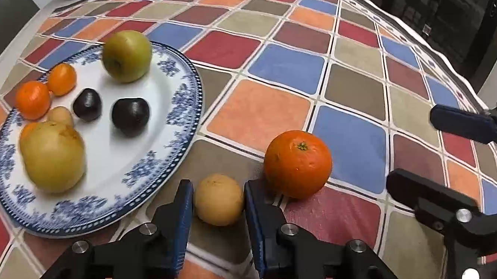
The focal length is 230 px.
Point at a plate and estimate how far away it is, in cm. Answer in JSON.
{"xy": [180, 85], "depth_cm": 18.5}
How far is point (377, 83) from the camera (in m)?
0.201
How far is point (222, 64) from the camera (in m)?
0.218
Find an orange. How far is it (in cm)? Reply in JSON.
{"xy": [297, 163], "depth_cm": 11.4}
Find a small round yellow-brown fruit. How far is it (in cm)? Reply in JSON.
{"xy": [219, 199], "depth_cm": 10.9}
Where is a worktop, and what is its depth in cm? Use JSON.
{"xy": [351, 85], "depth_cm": 19.8}
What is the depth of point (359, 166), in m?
0.142
